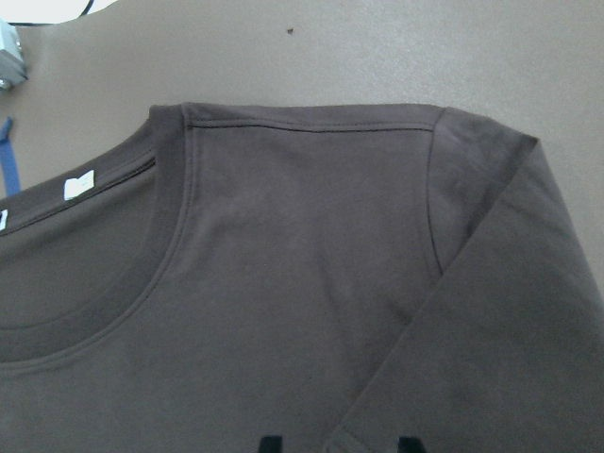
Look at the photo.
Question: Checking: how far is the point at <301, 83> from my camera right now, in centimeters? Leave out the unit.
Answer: 23.0

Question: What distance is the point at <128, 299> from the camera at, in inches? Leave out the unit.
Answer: 8.7

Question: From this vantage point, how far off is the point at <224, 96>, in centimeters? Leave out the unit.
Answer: 23.9

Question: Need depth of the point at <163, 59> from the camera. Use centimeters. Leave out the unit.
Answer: 25.3

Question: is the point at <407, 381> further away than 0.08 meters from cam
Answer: yes

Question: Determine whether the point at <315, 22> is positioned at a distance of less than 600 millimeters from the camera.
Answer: yes

